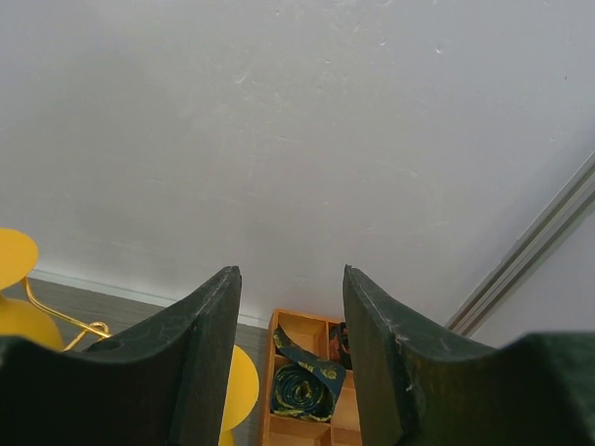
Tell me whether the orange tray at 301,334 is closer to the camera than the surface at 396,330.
no

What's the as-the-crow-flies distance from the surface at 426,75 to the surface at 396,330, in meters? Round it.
Straight line: 0.39 meters.

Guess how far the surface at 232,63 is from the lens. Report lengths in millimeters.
I'd estimate 409 millimeters.

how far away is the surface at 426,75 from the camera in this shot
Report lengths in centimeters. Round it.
Estimated at 41 centimeters.

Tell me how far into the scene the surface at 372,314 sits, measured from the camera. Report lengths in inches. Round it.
The camera is 4 inches from the surface at 372,314.

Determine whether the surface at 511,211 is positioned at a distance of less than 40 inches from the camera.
yes

